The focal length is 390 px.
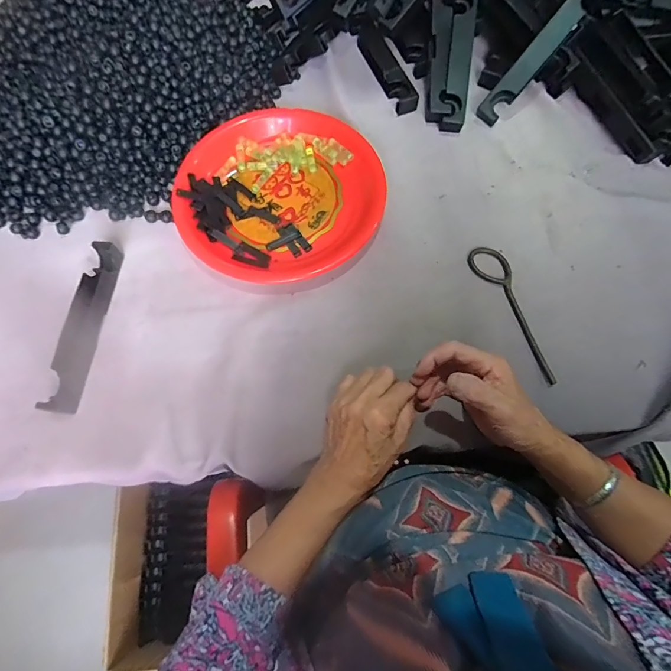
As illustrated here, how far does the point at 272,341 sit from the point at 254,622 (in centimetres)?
25.8

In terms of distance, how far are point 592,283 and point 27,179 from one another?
2.337 feet

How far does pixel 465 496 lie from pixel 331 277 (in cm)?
27.7

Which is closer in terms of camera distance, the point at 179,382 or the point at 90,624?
the point at 179,382

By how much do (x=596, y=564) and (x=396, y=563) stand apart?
148 mm

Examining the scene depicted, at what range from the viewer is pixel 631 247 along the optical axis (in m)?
0.474

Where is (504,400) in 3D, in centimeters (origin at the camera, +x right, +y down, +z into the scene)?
(14.2, 5.5, 33.0)

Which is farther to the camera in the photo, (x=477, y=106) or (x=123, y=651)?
(x=123, y=651)

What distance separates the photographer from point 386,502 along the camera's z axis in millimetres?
402

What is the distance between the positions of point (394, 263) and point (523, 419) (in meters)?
0.232

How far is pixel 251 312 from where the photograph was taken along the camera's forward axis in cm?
45.8

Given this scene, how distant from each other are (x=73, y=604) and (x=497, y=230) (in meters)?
1.319

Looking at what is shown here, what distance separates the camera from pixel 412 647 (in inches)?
9.12

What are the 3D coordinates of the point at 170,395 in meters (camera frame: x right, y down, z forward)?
(-0.179, 0.065, 0.425)

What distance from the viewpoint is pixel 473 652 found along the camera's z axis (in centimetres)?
22.2

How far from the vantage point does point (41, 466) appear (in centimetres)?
40.8

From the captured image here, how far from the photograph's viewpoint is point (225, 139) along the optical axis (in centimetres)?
52.8

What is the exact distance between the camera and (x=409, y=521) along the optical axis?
36.8 centimetres

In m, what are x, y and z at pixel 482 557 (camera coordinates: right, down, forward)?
(0.114, 0.172, 0.304)

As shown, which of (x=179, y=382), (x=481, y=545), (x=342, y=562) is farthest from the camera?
(x=179, y=382)

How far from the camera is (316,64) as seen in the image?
1.928 feet

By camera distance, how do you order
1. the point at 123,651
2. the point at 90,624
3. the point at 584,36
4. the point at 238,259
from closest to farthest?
the point at 238,259 < the point at 584,36 < the point at 123,651 < the point at 90,624

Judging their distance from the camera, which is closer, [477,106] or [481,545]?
[481,545]
